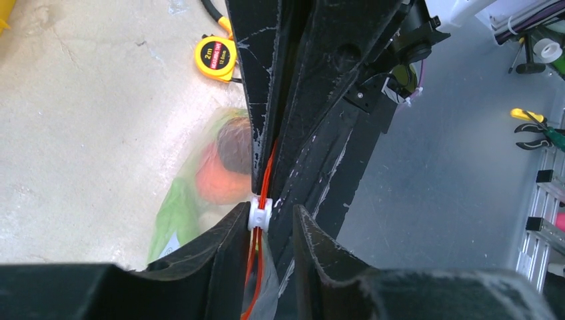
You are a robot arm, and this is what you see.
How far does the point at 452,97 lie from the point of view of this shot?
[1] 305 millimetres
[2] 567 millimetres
2

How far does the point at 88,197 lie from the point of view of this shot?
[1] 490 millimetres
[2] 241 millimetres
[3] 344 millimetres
3

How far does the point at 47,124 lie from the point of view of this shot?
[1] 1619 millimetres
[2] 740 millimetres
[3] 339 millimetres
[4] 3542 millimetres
3

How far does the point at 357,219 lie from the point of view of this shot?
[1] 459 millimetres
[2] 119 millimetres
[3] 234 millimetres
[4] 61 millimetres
1

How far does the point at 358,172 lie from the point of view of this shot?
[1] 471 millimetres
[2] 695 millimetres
1

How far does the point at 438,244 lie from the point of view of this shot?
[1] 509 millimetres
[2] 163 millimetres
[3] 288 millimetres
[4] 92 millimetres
1

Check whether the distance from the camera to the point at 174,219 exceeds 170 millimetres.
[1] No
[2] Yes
2

